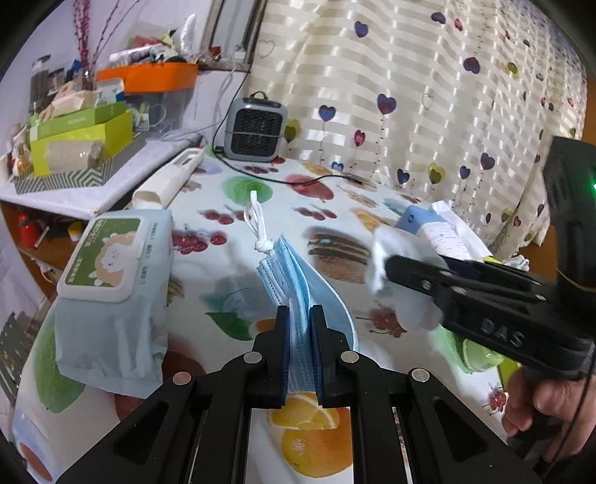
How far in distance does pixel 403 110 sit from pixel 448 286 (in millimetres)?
656

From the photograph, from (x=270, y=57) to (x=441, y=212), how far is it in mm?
496

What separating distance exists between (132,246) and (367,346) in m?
0.220

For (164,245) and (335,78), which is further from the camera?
(335,78)

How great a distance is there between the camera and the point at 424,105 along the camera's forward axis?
1.576 ft

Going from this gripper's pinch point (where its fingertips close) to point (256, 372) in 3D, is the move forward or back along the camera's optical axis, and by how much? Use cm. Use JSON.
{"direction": "back", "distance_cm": 5.8}

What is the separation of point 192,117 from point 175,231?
1.800 feet

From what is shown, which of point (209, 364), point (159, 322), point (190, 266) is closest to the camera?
point (159, 322)

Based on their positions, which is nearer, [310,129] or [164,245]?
[164,245]

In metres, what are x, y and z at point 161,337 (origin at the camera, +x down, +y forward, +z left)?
(0.061, 0.138, 0.099)

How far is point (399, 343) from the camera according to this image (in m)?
0.209

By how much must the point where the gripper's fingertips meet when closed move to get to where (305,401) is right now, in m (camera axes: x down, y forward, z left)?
(0.079, 0.020, -0.006)

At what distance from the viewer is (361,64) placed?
17.10 inches

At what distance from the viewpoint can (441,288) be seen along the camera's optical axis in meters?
0.097

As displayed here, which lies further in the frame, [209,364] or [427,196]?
[427,196]

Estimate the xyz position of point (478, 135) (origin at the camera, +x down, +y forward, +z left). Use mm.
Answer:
(-378, 494, -581)

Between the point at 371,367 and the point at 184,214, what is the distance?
0.929ft

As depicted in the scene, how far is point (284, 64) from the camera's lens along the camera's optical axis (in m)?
0.412

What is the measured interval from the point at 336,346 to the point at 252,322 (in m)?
0.122

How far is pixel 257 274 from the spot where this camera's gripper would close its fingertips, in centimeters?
11.2

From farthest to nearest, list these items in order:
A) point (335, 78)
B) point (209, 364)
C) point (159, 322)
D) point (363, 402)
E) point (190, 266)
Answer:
point (335, 78), point (190, 266), point (209, 364), point (159, 322), point (363, 402)

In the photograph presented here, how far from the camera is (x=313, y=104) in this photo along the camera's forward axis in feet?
1.657

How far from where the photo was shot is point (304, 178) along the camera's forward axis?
1.456 ft

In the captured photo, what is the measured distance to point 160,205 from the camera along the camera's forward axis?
0.803 feet

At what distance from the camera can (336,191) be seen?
435mm

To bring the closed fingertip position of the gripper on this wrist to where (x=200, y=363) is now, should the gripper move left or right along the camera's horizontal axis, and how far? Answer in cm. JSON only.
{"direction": "left", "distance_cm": 7.5}

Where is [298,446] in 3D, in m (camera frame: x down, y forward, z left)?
(0.139, 0.121, -0.001)
